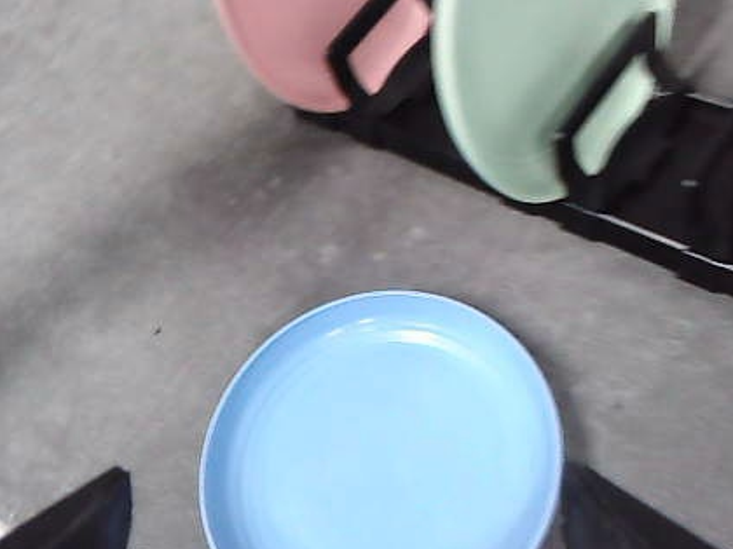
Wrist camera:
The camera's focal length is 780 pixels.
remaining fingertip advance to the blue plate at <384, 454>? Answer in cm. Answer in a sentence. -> The approach depth from the fingertips to the blue plate at <384, 454> is about 27.3 centimetres.
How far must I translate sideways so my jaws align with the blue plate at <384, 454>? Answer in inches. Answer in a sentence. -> The arm's lateral step to align the jaws with the blue plate at <384, 454> is 0.8 inches right.
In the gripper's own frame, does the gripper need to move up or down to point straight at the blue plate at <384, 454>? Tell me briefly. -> You'd move down.
